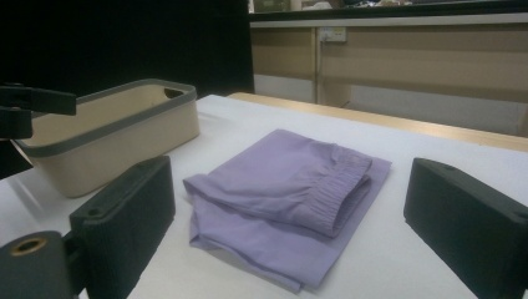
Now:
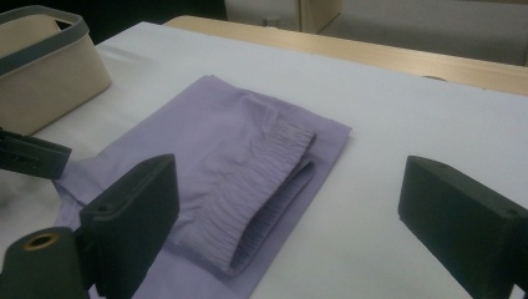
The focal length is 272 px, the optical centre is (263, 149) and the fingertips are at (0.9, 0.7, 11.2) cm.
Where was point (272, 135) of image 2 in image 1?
[341, 161]
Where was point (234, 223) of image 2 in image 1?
[334, 200]
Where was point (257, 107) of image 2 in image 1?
[325, 147]
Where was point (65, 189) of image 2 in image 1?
[197, 190]
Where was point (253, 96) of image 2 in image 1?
[319, 141]
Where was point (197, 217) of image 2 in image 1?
[305, 200]
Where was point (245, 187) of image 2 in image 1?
[334, 185]
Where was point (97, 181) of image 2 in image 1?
[220, 186]
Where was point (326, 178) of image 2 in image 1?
[379, 191]
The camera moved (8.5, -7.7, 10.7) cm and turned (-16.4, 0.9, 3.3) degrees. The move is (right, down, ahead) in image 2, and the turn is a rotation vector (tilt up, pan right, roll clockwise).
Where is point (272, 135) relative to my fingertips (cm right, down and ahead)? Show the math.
In image 1: (341, 161)
Lens distortion: small
With the camera's turn undone = (341, 161) rotated by (16.4, -0.9, -3.3) degrees = (337, 77)
Shift in x = 337 − 272 = 65 px
Pixels from centre = 337 − 263 = 74 px
Depth = (focal length × move right − pixels from centre × move ahead) / shift = (272 × 8.5 − 74 × 10.7) / 65 = (2312 − 791.8) / 65 = 1520.2 / 65 = 23.4 cm
Right of the camera = (x − centre x) × depth / focal length = (272 − 263) × 23.4 / 272 = 0.8 cm
Down from the camera = (y − centre y) × depth / focal length = (135 − 149) × 23.4 / 272 = -1.2 cm
Offset = (right, down, depth) − fingertips = (0.8, -1.2, 23.4) − (0.9, 0.7, 11.2) = (-0.1, -1.9, 12.2) cm
Between the fingers? no
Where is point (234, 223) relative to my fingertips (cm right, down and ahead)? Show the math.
In image 1: (334, 200)
Lens distortion: small
With the camera's turn undone = (334, 200) rotated by (16.4, -0.9, -3.3) degrees = (329, 117)
Shift in y = 117 − 223 = -106 px
Pixels from centre = 117 − 149 = -32 px
Depth = (focal length × move down − pixels from centre × move ahead) / shift = (272 × (-7.7) − (-32) × 10.7) / (-106) = (-2094.4 − (-342.4)) / (-106) = -1752 / (-106) = 16.5 cm
Right of the camera = (x − centre x) × depth / focal length = (234 − 263) × 16.5 / 272 = -1.8 cm
Down from the camera = (y − centre y) × depth / focal length = (223 − 149) × 16.5 / 272 = 4.5 cm
Offset = (right, down, depth) − fingertips = (-1.8, 4.5, 16.5) − (0.9, 0.7, 11.2) = (-2.7, 3.8, 5.3) cm
Between the fingers? no
